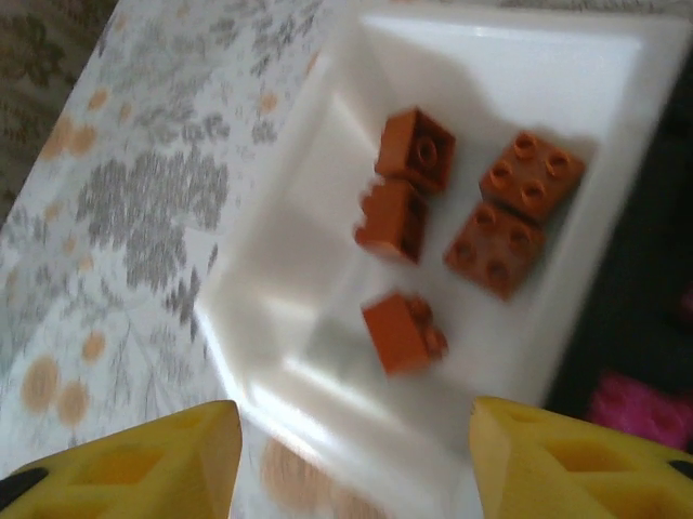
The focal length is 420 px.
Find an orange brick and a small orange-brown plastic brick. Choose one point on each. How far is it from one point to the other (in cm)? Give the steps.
Orange brick: at (407, 341), depth: about 17.2 cm
Small orange-brown plastic brick: at (494, 251), depth: about 18.0 cm
Offset across the image: about 5.3 cm
Depth offset = 18.0 - 17.2 = 0.8 cm
Distance = sqrt(offset across the image^2 + depth offset^2) = sqrt(5.3^2 + 0.8^2) = 5.4 cm
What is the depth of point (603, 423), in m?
0.146
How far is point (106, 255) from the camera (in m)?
0.310
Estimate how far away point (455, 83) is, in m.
0.178
